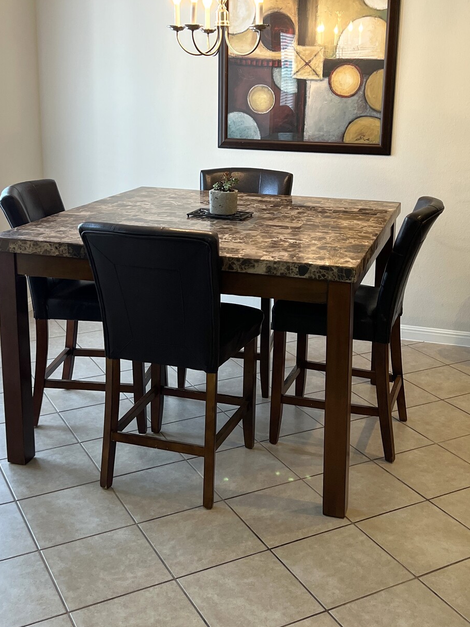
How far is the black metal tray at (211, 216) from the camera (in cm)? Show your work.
Edges: (188, 213), (252, 217)
Real size: about 24.8 cm
Size in the image = sqrt((252 - 188)^2 + (217 - 213)^2) = 64 px
Focal length: about 750 px
Distance from the camera = focal length * real size / size in the image = 750 * 24.8 / 64 = 290.6 cm
